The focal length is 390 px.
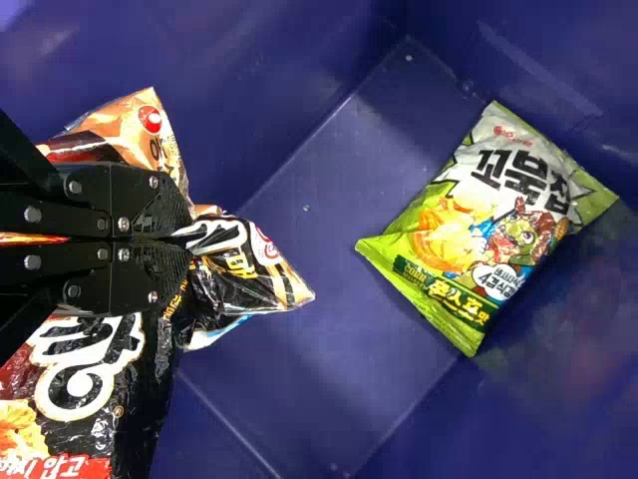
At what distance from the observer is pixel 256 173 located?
300 mm

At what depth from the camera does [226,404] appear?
302mm

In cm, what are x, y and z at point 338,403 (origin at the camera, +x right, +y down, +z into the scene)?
(1.1, 12.7, 29.8)

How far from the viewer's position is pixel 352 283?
306 mm

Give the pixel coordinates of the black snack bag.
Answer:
(95, 370)

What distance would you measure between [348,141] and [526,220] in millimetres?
144

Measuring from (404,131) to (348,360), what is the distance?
7.32 inches

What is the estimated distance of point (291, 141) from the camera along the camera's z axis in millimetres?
305

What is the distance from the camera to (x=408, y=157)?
0.312 m

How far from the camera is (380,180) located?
1.023 feet

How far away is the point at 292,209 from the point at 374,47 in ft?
0.457

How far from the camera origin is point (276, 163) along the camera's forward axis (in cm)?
31.0

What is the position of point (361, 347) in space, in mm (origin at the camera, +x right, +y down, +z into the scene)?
(29, 85, 301)

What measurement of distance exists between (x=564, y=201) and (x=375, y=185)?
0.132 metres

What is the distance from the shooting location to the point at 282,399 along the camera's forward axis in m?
0.300
